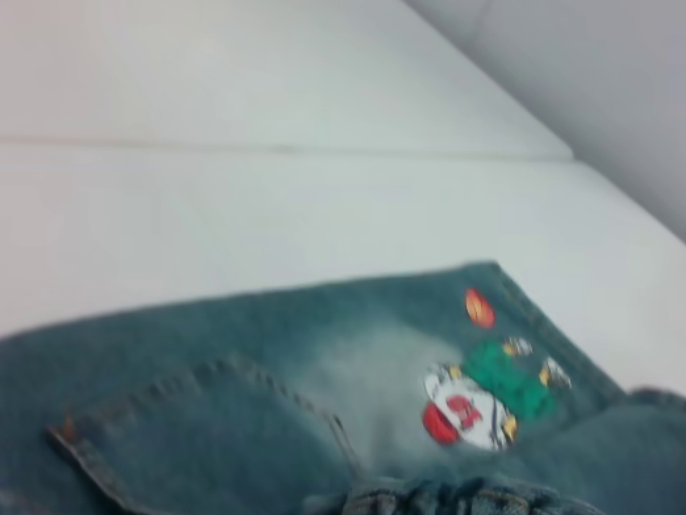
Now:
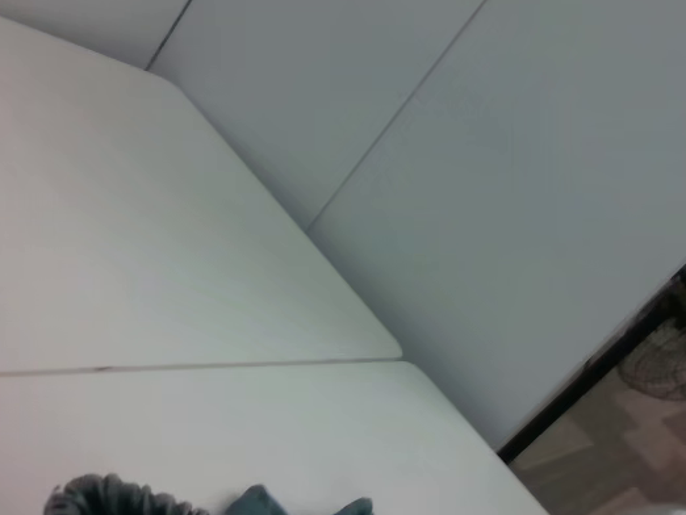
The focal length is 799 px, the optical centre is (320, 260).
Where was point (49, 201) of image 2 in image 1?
[218, 21]
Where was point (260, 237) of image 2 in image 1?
[417, 55]
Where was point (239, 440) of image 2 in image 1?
[425, 213]
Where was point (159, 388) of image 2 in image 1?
[344, 169]
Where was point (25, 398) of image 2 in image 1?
[230, 168]
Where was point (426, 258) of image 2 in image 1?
[594, 56]
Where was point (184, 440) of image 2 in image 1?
[374, 209]
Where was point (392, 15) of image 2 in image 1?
out of view
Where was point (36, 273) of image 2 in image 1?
[218, 76]
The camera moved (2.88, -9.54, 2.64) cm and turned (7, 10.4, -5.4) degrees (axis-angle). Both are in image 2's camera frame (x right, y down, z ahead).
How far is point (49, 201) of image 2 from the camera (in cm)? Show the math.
Same point in image 1: (218, 21)
Lens distortion: small
Without the rotation = (218, 21) rotated by (-7, -10.4, 5.4) degrees = (90, 102)
Disparity in y = 102 − 201 = -99 px
Pixels from centre = 102 − 260 = -158 px
Depth = (focal length × move down − pixels from centre × move ahead) ÷ disparity = (799 × (-9.54) − (-158) × 2.64) ÷ (-99) = (-7622.46 − (-417.12)) ÷ (-99) = -7205.34 ÷ (-99) = 72.8 cm
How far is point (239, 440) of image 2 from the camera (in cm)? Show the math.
Same point in image 1: (425, 213)
Lens distortion: small
Without the rotation = (425, 213) rotated by (-7, -10.4, 5.4) degrees = (279, 314)
Disparity in y = 314 − 440 = -126 px
Pixels from centre = 314 − 260 = 54 px
Depth = (focal length × move down − pixels from centre × move ahead) ÷ disparity = (799 × (-9.54) − 54 × 2.64) ÷ (-126) = (-7622.46 − 142.56) ÷ (-126) = -7765.02 ÷ (-126) = 61.6 cm
